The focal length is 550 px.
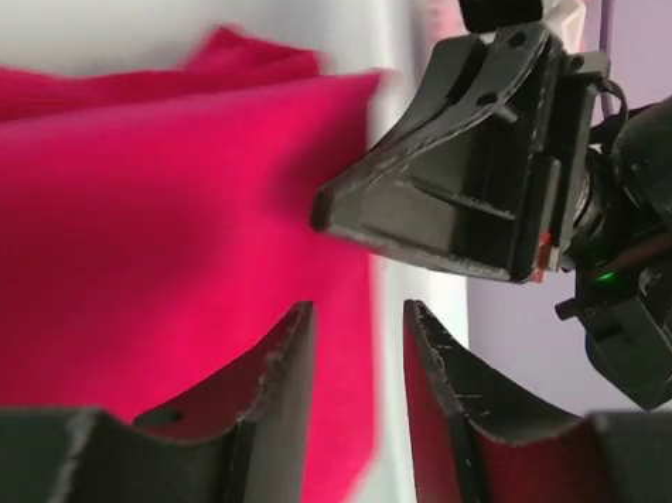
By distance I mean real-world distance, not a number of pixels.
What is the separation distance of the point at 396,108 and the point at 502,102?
0.22 metres

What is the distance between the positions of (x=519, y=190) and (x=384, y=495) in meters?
0.28

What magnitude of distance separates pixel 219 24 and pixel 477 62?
0.10 m

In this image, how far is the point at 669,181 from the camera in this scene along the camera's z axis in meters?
0.25

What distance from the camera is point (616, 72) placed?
59.8 cm

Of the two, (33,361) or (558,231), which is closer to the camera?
(33,361)

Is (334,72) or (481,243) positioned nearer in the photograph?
(481,243)

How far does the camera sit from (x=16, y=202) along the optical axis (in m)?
0.13

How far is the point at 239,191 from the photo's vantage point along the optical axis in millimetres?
188

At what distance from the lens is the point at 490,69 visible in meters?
0.21

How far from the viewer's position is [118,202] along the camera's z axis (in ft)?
0.49

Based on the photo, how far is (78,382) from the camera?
5.70 inches

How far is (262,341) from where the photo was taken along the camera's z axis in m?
0.11

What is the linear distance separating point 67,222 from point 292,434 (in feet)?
0.27

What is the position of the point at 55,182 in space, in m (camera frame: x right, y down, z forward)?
(-0.068, -0.017, 0.136)

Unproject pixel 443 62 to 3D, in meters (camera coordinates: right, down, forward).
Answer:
(0.044, -0.078, 0.225)

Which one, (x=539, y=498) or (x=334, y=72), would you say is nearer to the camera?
(x=539, y=498)

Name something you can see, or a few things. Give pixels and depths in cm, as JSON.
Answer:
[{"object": "red t-shirt", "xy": [118, 231], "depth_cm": 15.1}]
